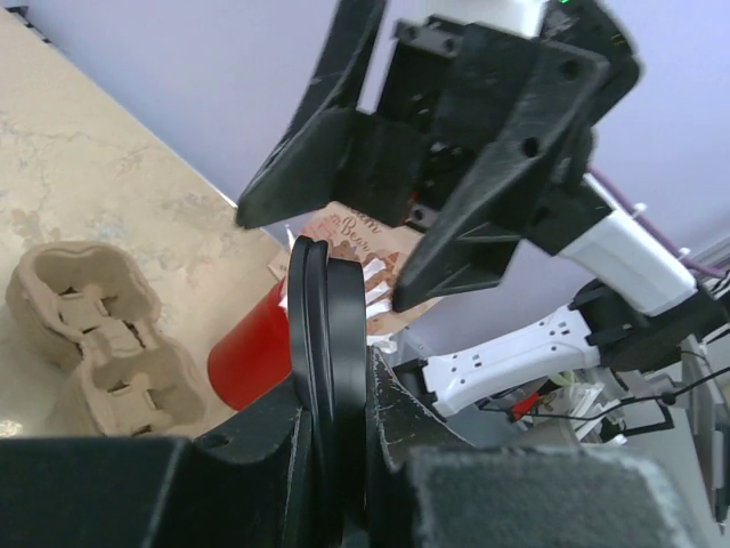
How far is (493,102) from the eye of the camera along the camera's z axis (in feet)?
0.638

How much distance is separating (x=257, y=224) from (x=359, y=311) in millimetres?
85

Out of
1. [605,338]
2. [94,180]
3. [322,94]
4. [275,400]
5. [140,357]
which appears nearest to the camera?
[275,400]

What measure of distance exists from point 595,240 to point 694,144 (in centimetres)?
45.1

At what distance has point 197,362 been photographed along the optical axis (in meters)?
0.523

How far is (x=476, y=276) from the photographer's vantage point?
0.203m

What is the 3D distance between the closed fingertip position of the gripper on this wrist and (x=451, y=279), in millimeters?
62

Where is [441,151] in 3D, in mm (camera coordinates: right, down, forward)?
(34, -62, 217)

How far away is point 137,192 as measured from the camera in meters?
0.612

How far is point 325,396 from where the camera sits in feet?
0.331

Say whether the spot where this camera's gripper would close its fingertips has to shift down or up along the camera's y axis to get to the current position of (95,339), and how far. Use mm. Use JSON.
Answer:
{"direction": "down", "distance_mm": 29}

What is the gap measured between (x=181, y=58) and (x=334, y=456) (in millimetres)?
769

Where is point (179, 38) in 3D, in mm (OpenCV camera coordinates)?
(-299, -371, 682)

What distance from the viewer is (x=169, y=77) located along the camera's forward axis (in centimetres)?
71.3

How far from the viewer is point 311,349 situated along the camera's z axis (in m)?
0.105

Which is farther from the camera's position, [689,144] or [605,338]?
[689,144]

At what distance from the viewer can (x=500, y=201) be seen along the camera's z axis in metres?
0.190

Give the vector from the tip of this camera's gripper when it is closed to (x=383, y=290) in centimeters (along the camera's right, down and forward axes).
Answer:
(2.1, -1.0, 36.7)

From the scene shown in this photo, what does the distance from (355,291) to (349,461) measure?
0.042 metres

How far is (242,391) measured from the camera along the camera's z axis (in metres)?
0.501

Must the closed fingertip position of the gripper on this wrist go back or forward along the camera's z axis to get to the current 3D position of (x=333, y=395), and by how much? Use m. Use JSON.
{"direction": "back", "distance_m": 0.046}

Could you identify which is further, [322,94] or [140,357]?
[140,357]

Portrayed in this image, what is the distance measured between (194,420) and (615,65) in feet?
1.389

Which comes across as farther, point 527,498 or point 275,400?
point 275,400

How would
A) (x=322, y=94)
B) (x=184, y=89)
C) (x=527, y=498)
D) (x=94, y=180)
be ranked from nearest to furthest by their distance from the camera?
(x=527, y=498) < (x=322, y=94) < (x=94, y=180) < (x=184, y=89)

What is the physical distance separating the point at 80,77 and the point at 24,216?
1.024ft

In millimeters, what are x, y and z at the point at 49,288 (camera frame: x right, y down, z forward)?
(-295, 10, 402)
